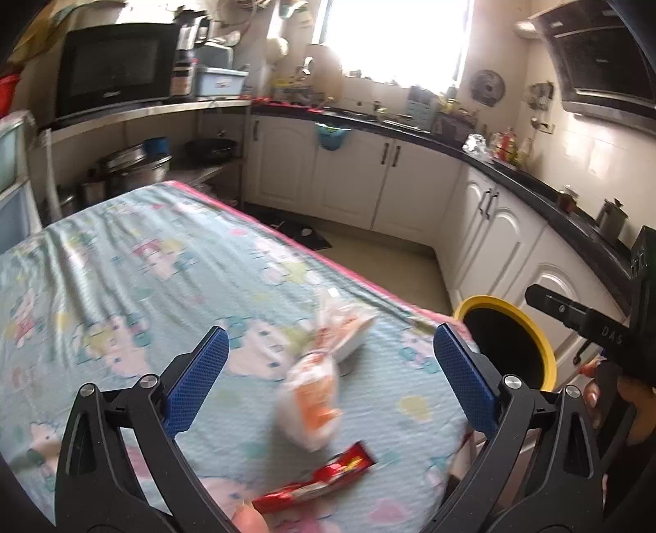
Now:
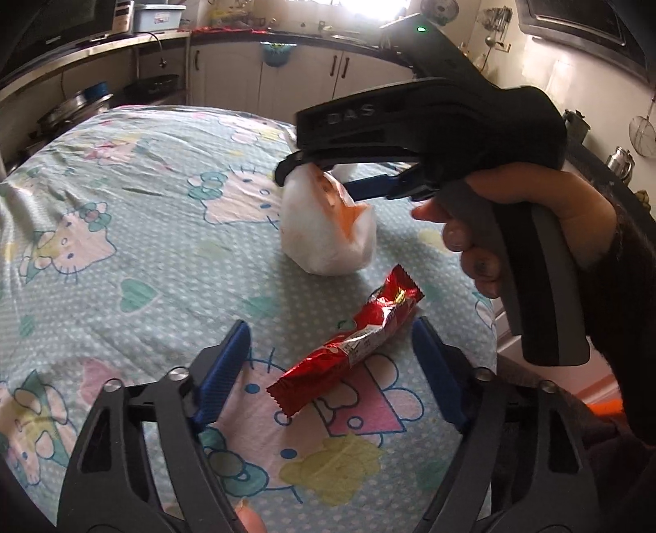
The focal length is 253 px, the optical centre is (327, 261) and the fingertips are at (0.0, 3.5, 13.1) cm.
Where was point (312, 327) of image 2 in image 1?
[284, 470]
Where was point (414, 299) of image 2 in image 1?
[365, 466]
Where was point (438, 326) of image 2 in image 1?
[381, 484]
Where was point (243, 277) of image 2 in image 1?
[245, 425]
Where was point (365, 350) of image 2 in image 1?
[309, 496]
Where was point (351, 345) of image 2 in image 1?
[298, 494]
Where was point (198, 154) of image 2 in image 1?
[229, 291]
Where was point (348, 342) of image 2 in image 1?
[296, 492]
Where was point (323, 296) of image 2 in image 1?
[298, 451]
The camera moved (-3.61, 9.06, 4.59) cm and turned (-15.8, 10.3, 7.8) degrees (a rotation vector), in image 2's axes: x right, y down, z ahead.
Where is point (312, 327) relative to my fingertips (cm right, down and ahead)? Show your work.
Match in image 1: (284, 470)
Lens distortion: too large to triangulate
Depth: about 13.6 cm
Right of the camera: about -0.8 cm
Down from the camera: about 3.7 cm
Offset = (right, down, depth) - fingertips = (-0.8, 3.7, 13.6) - (0.0, 3.5, 13.1) = (-0.8, 0.2, 0.5) cm
Would the fingertips close on that exact spot? yes
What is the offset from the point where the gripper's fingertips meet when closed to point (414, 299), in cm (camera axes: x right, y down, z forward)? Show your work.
Match in image 1: (365, 466)
Lens distortion: too large to triangulate
Depth: about 15.2 cm
Right of the camera: about 5.5 cm
Down from the camera: about 2.5 cm
Offset = (right, down, depth) - fingertips = (5.5, 2.5, 15.2) - (0.0, 3.5, 13.1) = (5.5, -1.0, 2.1) cm
Would the fingertips close on that exact spot? no
